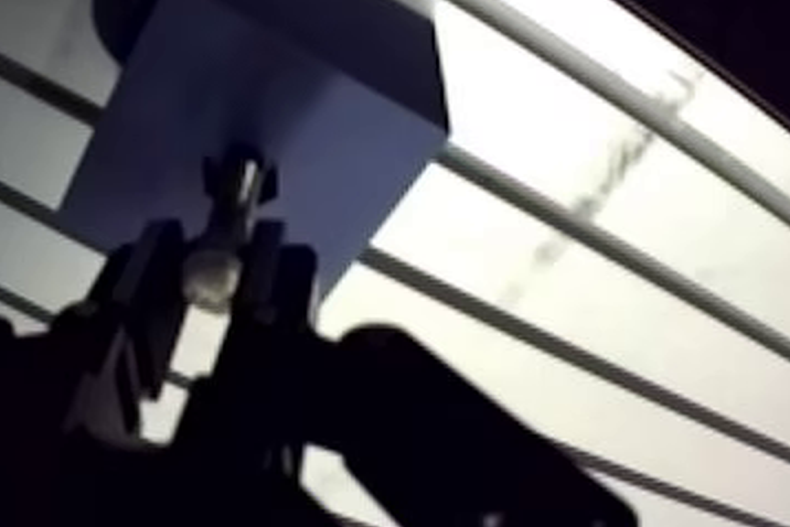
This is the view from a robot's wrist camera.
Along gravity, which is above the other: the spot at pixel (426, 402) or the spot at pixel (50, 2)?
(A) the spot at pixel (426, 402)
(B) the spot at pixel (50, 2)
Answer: (A) the spot at pixel (426, 402)
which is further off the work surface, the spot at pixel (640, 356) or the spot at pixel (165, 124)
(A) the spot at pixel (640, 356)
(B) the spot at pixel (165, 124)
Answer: (B) the spot at pixel (165, 124)
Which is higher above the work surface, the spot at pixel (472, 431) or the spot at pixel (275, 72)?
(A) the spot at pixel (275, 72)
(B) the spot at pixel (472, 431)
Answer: (B) the spot at pixel (472, 431)
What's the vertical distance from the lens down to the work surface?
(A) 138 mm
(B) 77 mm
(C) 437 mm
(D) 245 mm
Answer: (D) 245 mm
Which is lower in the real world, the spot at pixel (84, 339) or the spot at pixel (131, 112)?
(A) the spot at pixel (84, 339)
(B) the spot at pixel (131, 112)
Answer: (B) the spot at pixel (131, 112)
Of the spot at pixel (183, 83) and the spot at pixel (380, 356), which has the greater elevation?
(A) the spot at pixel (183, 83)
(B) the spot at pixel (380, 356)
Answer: (B) the spot at pixel (380, 356)
